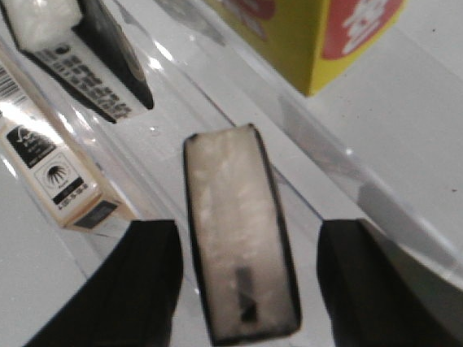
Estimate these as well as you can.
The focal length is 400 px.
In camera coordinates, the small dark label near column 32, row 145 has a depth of 186 mm.
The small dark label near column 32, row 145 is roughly 13 mm across.
